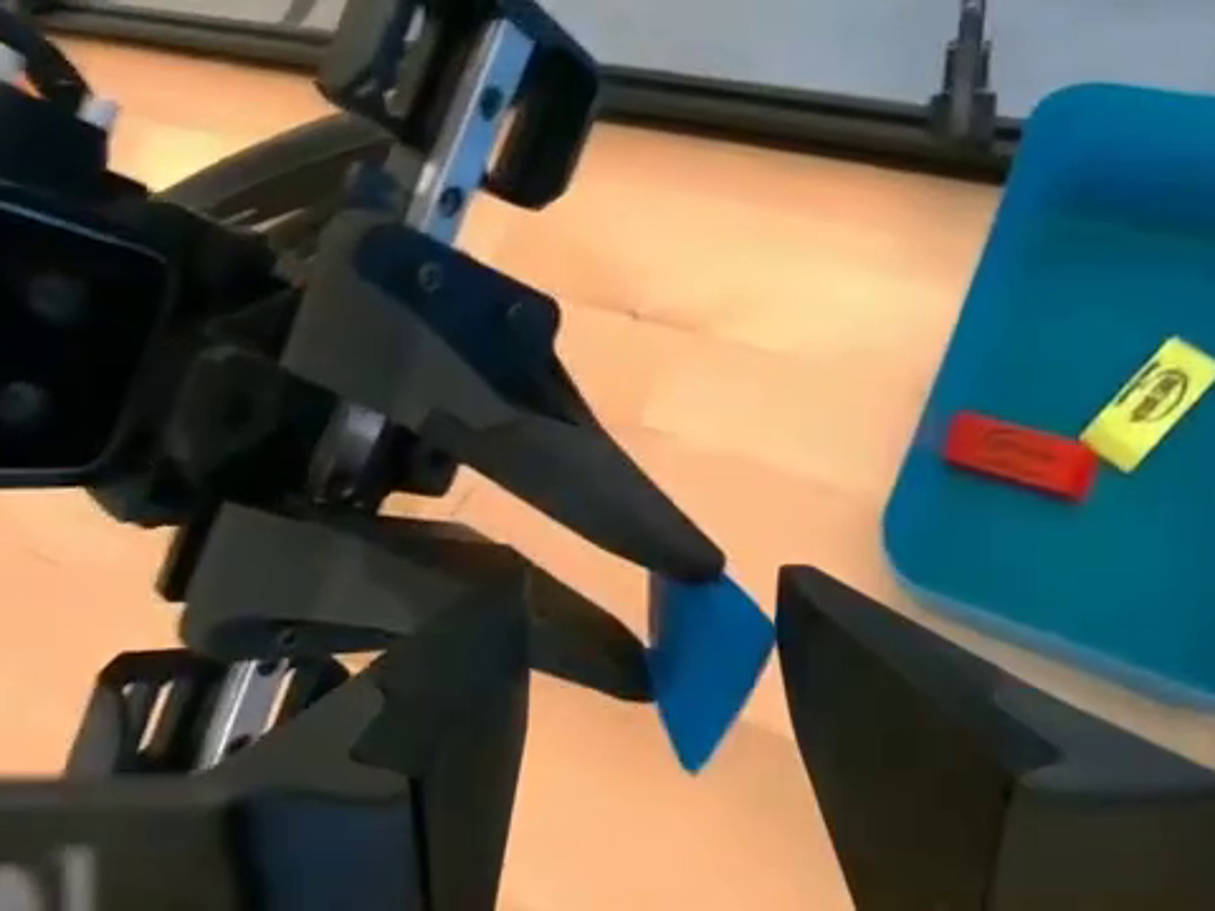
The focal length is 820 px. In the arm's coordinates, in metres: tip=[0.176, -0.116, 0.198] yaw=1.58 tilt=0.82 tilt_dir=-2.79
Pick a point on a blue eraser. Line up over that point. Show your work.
Blue eraser: at (707, 664)
Where the gripper would land: (690, 610)
Offset right in the image ≈ 0.002 m
Offset up in the image ≈ -0.008 m
Image right, in the arm's axes = (cos(yaw), sin(yaw)) = (cos(1.58), sin(1.58)) = (-0.009, 1.000)
Image up, in the arm's axes = (-sin(yaw), cos(yaw)) = (-1.000, -0.009)
Move = offset right · image right + offset up · image up = 0.002 · (-0.009, 1.000) + (-0.008) · (-1.000, -0.009) = (0.008, 0.002) m
Goal = tip + move = (0.176, -0.116) + (0.008, 0.002) = (0.184, -0.114) m
Length of the move = √(0.008² + 0.002²) = 0.008 m
Already lined up (within 0.02 m)? 0.008 < 0.02, so yes
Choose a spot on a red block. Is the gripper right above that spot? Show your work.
Red block: at (1018, 454)
Where the gripper would land: (690, 610)
Offset right in the image ≈ 0.081 m
Offset up in the image ≈ 0.092 m
Image right, in the arm's axes = (cos(yaw), sin(yaw)) = (cos(1.58), sin(1.58)) = (-0.009, 1.000)
Image up, in the arm's axes = (-sin(yaw), cos(yaw)) = (-1.000, -0.009)
Move = offset right · image right + offset up · image up = 0.081 · (-0.009, 1.000) + 0.092 · (-1.000, -0.009) = (-0.093, 0.080) m
Goal = tip + move = (0.176, -0.116) + (-0.093, 0.080) = (0.083, -0.036) m
Length of the move = √((-0.093)² + 0.080²) = 0.123 m
Lined up (within 0.02 m)? 0.123 ≥ 0.02, so no
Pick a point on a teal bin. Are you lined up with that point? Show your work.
Teal bin: at (998, 570)
Where the gripper would land: (690, 610)
Offset right in the image ≈ 0.067 m
Offset up in the image ≈ 0.051 m
Image right, in the arm's axes = (cos(yaw), sin(yaw)) = (cos(1.58), sin(1.58)) = (-0.009, 1.000)
Image up, in the arm's axes = (-sin(yaw), cos(yaw)) = (-1.000, -0.009)
Move = offset right · image right + offset up · image up = 0.067 · (-0.009, 1.000) + 0.051 · (-1.000, -0.009) = (-0.052, 0.067) m
Goal = tip + move = (0.176, -0.116) + (-0.052, 0.067) = (0.124, -0.049) m
Length of the move = √((-0.052)² + 0.067²) = 0.085 m
Lined up (within 0.02 m)? 0.085 ≥ 0.02, so no
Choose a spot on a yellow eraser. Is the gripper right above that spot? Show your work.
Yellow eraser: at (1152, 403)
Where the gripper would land: (690, 610)
Offset right in the image ≈ 0.128 m
Offset up in the image ≈ 0.107 m
Image right, in the arm's axes = (cos(yaw), sin(yaw)) = (cos(1.58), sin(1.58)) = (-0.009, 1.000)
Image up, in the arm's axes = (-sin(yaw), cos(yaw)) = (-1.000, -0.009)
Move = offset right · image right + offset up · image up = 0.128 · (-0.009, 1.000) + 0.107 · (-1.000, -0.009) = (-0.108, 0.127) m
Goal = tip + move = (0.176, -0.116) + (-0.108, 0.127) = (0.068, 0.011) m
Length of the move = √((-0.108)² + 0.127²) = 0.167 m
Lined up (within 0.02 m)? 0.167 ≥ 0.02, so no
